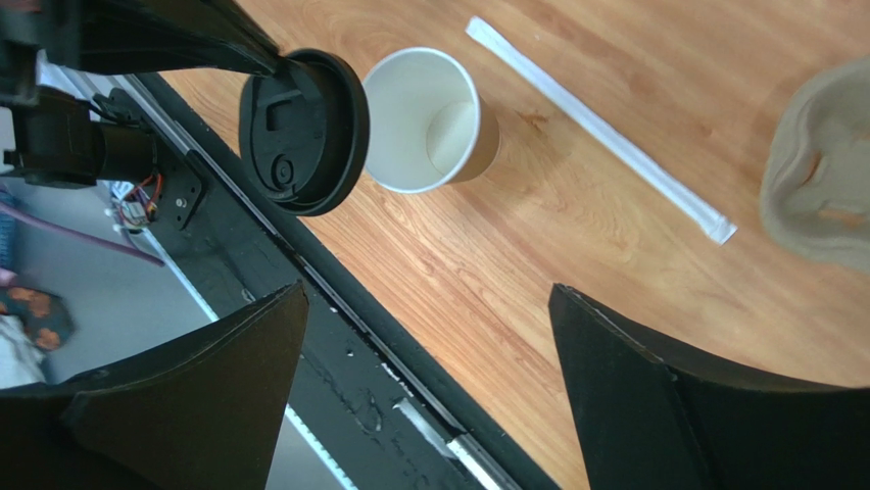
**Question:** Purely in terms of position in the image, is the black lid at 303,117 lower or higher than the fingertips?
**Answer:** Higher

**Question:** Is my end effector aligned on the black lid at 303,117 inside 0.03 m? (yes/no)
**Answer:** No

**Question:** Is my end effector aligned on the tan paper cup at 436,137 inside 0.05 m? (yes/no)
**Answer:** No

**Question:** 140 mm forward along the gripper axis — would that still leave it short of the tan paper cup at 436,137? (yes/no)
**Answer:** Yes

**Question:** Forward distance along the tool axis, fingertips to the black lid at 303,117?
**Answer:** 0.106 m

